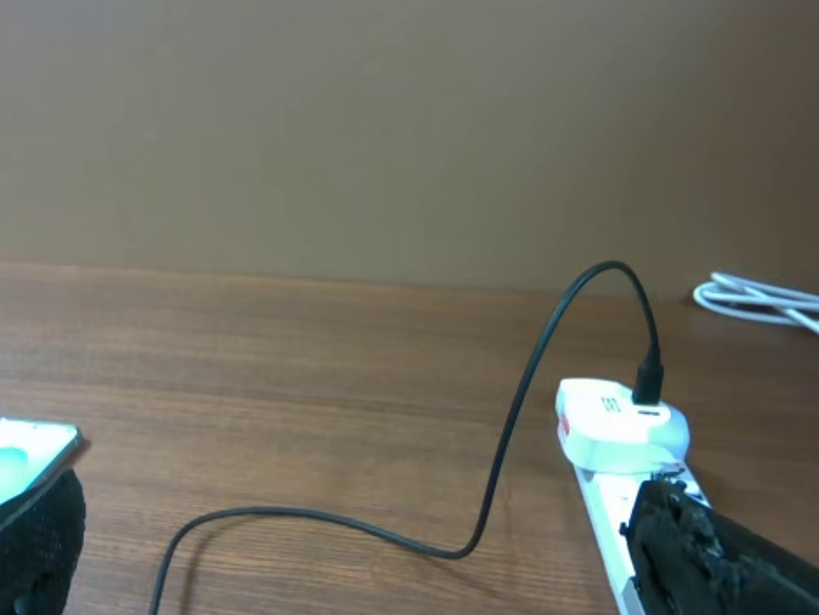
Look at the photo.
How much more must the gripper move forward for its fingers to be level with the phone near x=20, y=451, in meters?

Approximately 0.217m

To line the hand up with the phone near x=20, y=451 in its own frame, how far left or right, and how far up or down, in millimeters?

220mm left; 170mm down

